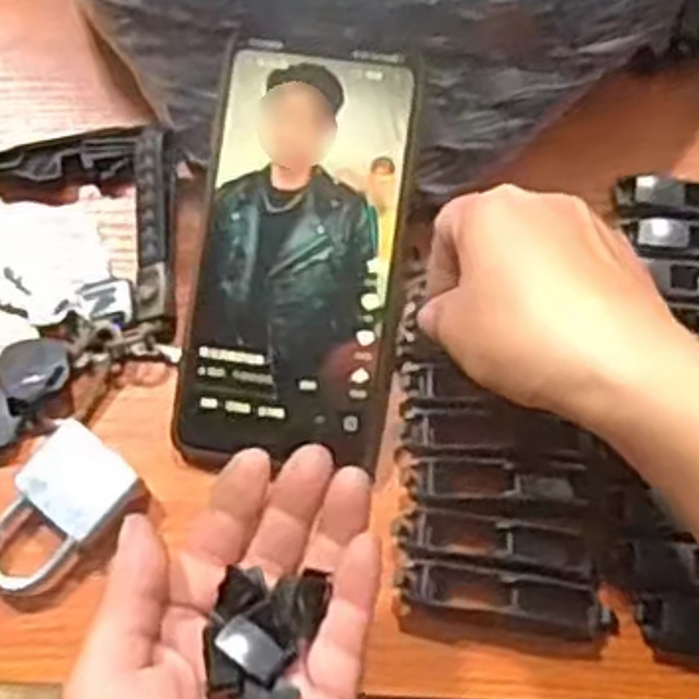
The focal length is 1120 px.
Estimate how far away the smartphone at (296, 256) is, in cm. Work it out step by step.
Edges: (326, 54), (275, 456)
True size across the line of sight ≈ 15.6 cm
Size in the image = √((326 - 275)² + (456 - 54)²) = 405 px
Distance from the camera = focal length × true size / size in the image = 1120 × 15.6 / 405 = 43.1 cm
